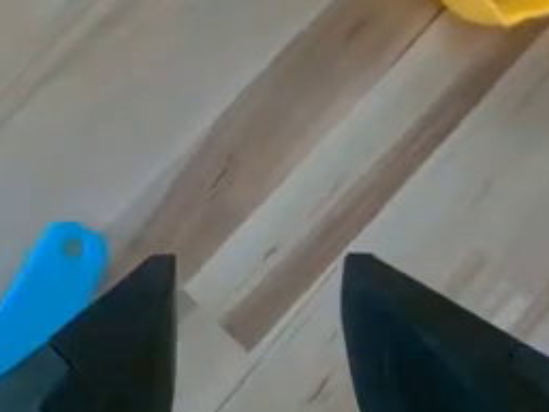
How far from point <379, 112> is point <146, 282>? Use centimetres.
26.7 cm
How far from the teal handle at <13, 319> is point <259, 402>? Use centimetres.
12.1 cm
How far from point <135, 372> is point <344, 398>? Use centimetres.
28.5 cm
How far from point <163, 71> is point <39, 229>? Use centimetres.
9.3 cm
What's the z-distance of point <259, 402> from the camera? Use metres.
0.331 m
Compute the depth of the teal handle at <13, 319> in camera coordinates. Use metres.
0.283 m
